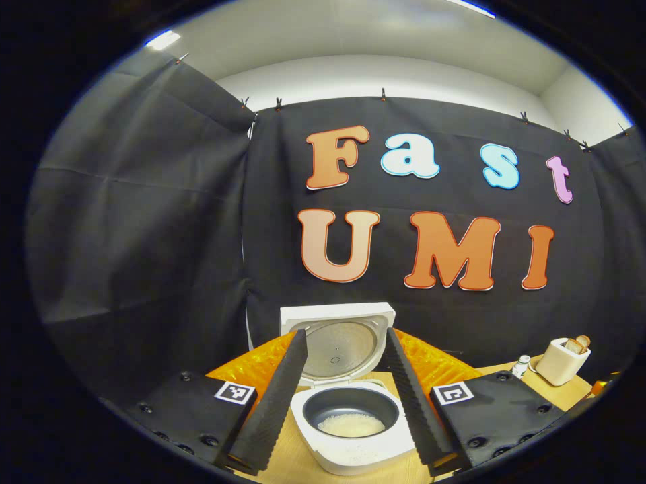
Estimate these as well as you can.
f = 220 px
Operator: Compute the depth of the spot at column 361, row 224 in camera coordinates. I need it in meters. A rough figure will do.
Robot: About 0.80 meters
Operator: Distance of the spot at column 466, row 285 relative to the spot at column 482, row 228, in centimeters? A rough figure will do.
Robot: About 24 centimeters
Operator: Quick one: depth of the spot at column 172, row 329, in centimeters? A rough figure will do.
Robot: About 55 centimeters
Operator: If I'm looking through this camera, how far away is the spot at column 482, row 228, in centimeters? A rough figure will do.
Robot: About 62 centimeters
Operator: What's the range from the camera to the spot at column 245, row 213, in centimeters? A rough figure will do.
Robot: About 97 centimeters
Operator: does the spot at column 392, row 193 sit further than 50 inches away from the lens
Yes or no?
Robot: No
